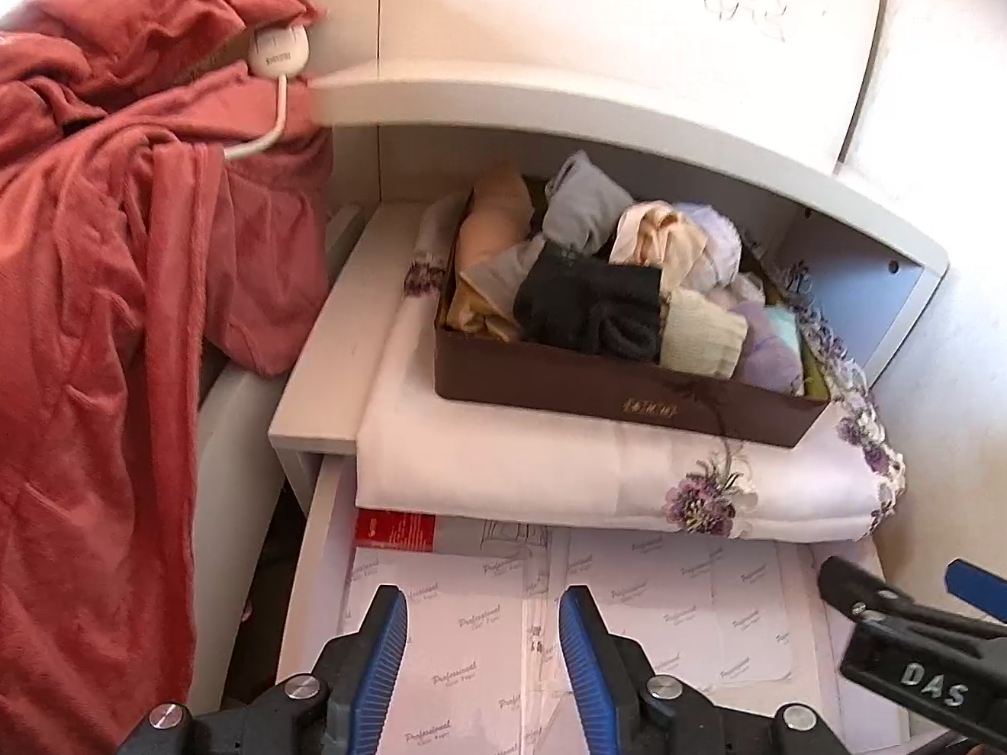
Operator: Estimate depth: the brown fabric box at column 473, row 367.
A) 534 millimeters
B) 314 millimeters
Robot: B)
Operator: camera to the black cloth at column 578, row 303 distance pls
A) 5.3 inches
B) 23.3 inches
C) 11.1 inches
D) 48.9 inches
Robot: C)
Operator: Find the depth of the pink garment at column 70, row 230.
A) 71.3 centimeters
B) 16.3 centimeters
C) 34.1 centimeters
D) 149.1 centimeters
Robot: B)
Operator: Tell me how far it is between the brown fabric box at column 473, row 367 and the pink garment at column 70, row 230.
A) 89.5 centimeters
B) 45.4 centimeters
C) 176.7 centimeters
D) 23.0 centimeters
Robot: D)
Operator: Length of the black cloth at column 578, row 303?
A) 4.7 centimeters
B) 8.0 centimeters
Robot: B)
